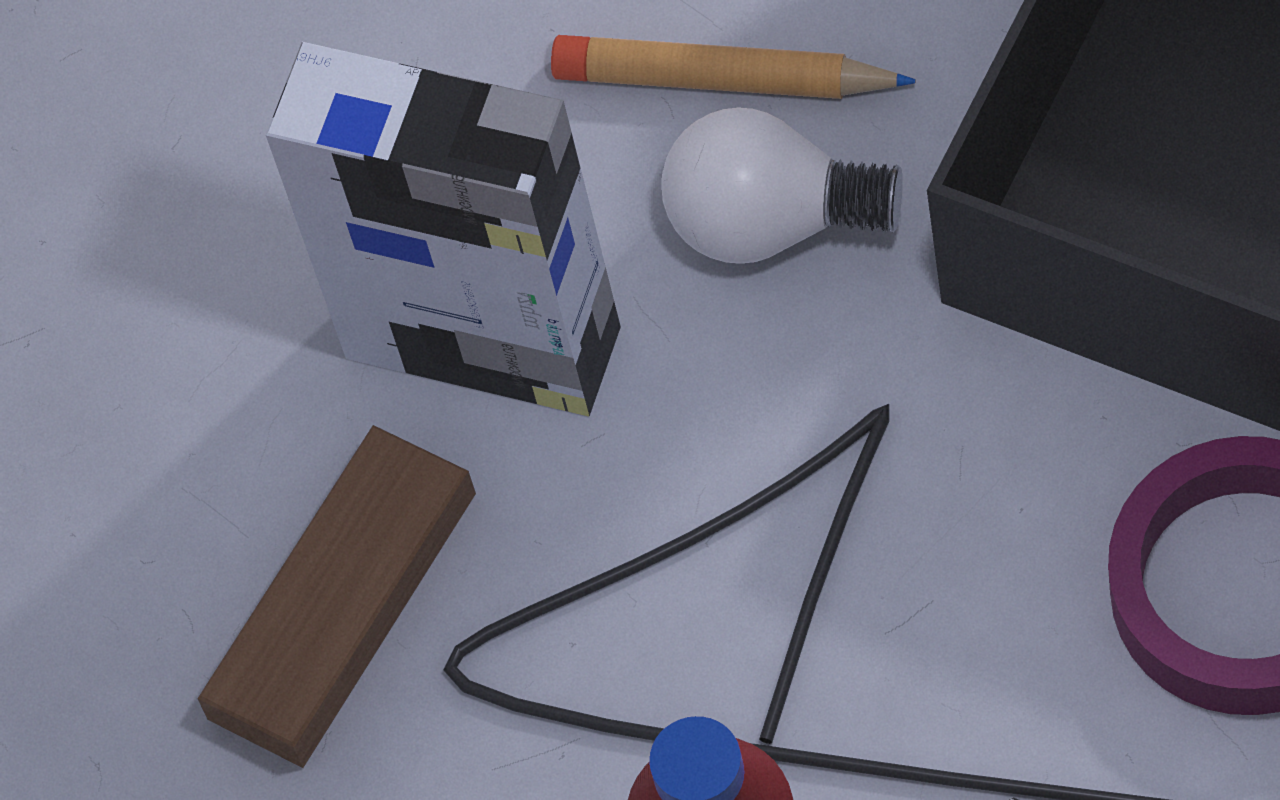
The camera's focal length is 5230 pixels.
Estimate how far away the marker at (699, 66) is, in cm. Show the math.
True size ≈ 13.9 cm
Opposite edges: (551, 56), (914, 81)
Size in the image = √((914 − 551)² + (81 − 56)²) = 364 px
Depth = focal length × true size / size in the image = 5230 × 13.9 / 364 = 199.7 cm
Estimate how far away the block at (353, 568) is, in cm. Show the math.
True size ≈ 12.6 cm
Opposite edges: (246, 739), (427, 451)
Size in the image = √((427 − 246)² + (739 − 451)²) = 340 px
Depth = focal length × true size / size in the image = 5230 × 12.6 / 340 = 193.8 cm
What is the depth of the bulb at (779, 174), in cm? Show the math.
True size ≈ 4.9 cm
Opposite edges: (766, 113), (795, 243)
Size in the image = √((795 − 766)² + (243 − 113)²) = 133 px
Depth = focal length × true size / size in the image = 5230 × 4.9 / 133 = 192.7 cm
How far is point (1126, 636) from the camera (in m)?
1.871
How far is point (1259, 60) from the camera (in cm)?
197.9
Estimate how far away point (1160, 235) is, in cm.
195.1
